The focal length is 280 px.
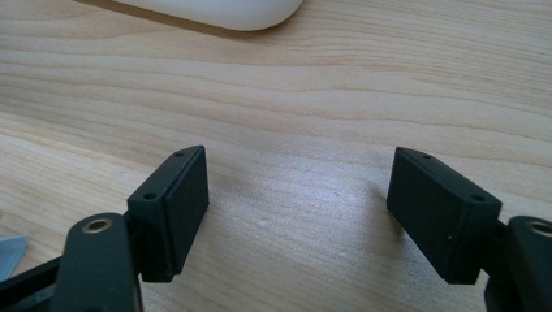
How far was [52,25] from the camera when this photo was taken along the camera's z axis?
15.1cm

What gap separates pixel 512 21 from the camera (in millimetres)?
154

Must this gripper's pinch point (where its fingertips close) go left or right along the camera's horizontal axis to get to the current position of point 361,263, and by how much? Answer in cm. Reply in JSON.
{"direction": "right", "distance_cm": 2.0}

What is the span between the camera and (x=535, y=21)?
0.507ft

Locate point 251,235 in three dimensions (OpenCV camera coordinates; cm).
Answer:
(-0.8, 2.8, 9.8)

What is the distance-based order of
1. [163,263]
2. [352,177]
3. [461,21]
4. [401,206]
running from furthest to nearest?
[461,21]
[352,177]
[401,206]
[163,263]

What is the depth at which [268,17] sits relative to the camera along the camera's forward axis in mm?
133

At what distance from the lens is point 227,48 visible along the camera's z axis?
0.467ft

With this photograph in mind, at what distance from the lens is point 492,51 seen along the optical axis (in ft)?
0.469

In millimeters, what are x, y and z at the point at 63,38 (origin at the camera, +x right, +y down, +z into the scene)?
(-110, -61, 146)

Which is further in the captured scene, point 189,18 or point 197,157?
point 189,18

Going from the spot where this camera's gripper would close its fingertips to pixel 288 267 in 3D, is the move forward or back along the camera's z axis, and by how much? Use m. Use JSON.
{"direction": "back", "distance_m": 0.019}

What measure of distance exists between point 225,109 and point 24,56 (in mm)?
108

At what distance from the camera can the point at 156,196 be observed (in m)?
0.063

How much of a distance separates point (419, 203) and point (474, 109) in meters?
0.077

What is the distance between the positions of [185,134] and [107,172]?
0.033 metres

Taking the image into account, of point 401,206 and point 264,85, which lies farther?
point 264,85

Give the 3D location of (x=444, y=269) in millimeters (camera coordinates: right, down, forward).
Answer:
(40, 27, 67)

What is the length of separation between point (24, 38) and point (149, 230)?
0.503 feet

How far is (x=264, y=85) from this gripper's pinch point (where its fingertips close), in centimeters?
4.5

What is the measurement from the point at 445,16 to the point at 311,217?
5.52 inches

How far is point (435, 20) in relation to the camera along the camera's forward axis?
0.506 ft

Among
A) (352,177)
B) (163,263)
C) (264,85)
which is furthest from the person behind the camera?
(264,85)

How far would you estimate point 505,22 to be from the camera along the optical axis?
154 mm

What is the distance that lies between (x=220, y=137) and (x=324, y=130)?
4.3 centimetres

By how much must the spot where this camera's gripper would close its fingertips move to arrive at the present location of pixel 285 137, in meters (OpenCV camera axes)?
(-0.005, -0.014, 0.005)
